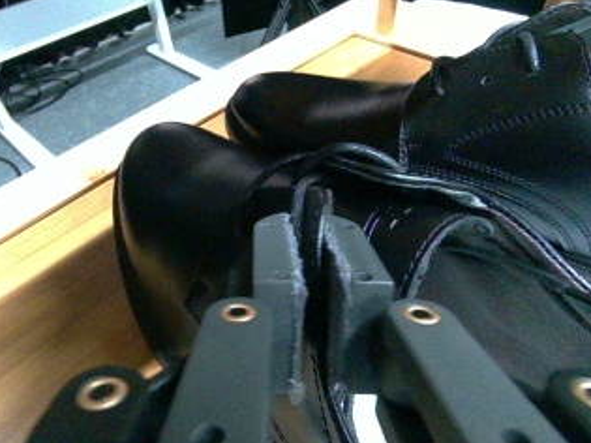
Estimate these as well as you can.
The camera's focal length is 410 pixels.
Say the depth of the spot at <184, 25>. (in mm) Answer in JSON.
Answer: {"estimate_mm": 2204}
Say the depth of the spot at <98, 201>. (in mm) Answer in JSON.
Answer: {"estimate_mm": 261}
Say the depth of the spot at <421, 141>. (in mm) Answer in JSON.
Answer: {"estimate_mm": 185}
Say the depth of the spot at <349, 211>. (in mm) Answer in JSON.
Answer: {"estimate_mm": 132}
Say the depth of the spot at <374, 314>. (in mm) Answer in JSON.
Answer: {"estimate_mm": 77}
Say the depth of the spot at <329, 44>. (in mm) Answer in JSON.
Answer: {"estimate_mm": 389}
